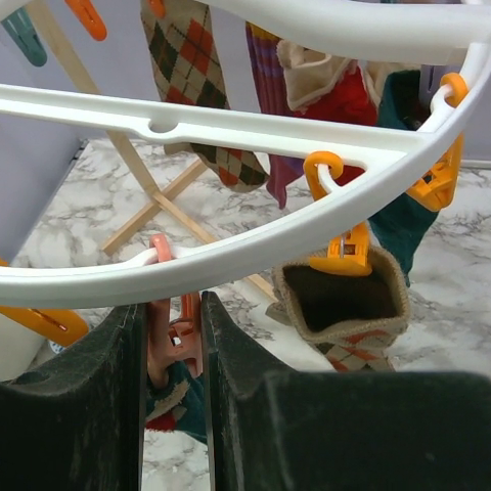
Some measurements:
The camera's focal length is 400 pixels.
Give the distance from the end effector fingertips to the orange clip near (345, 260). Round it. 3 in.
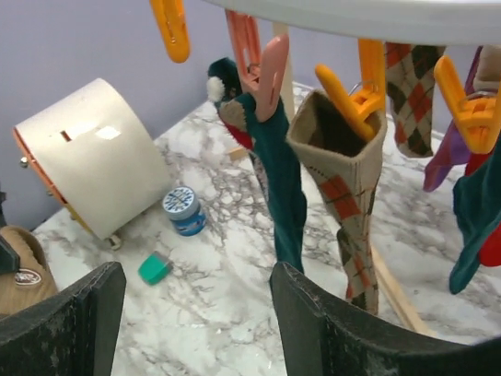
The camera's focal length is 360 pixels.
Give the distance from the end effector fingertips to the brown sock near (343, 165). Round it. 4 in.
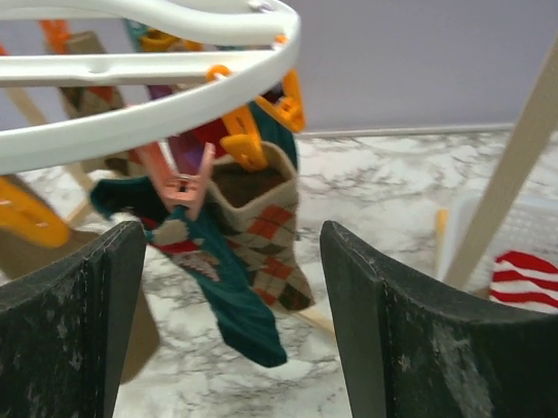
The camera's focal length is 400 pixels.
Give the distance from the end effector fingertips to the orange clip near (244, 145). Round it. 3 in.
